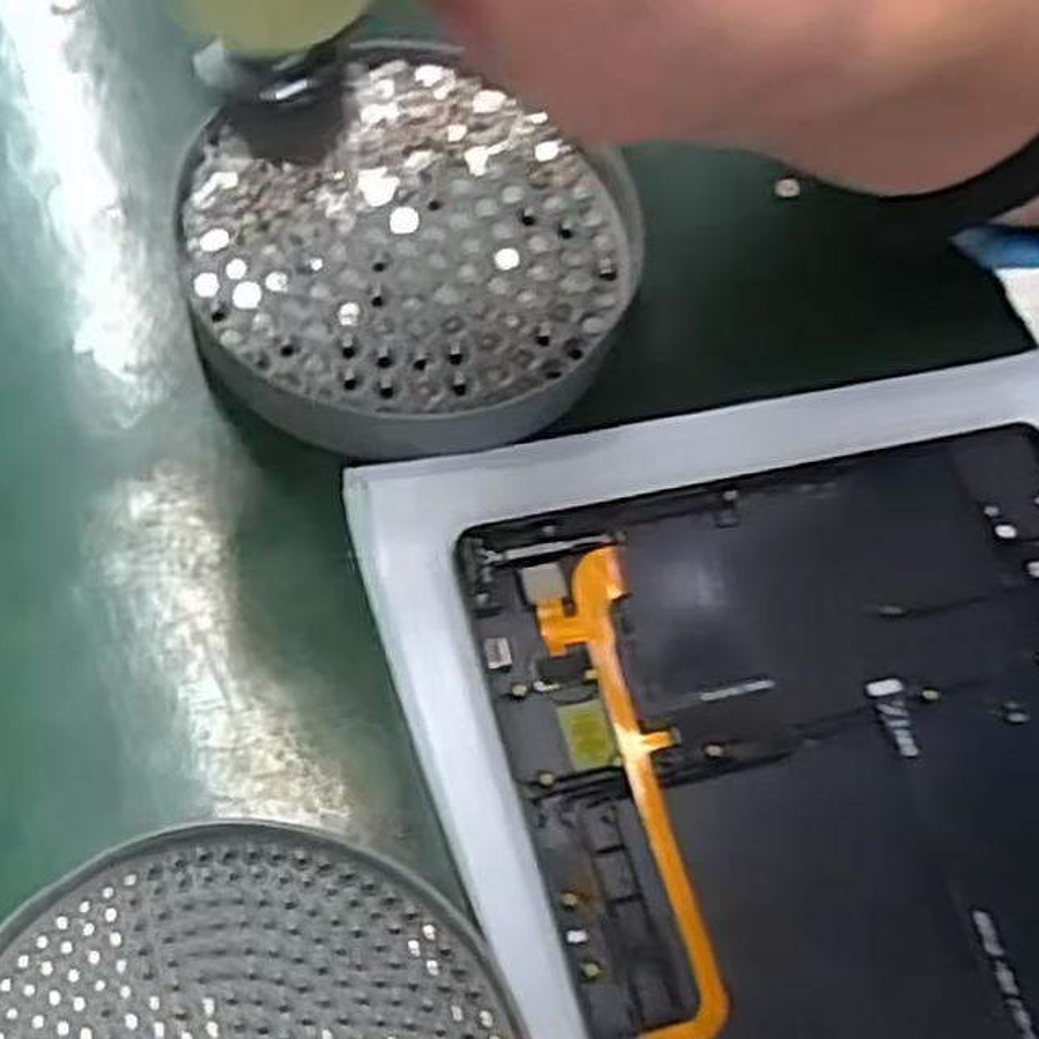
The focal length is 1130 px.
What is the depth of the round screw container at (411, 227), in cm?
28.6
